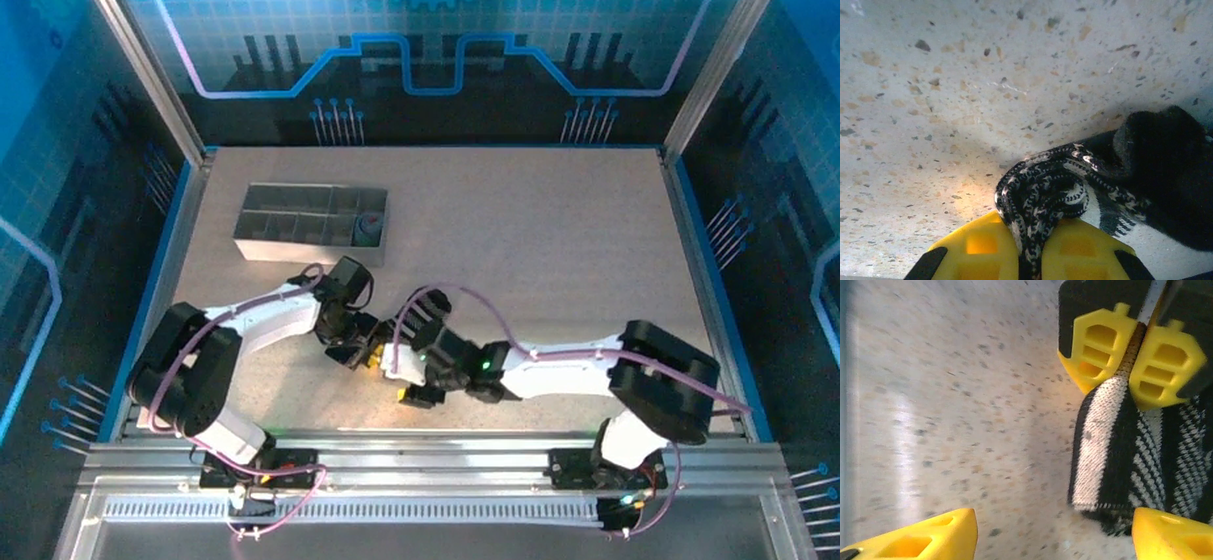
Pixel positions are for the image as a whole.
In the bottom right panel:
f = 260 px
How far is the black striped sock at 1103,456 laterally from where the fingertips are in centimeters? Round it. 2 centimeters to the right
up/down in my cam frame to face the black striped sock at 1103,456 Up
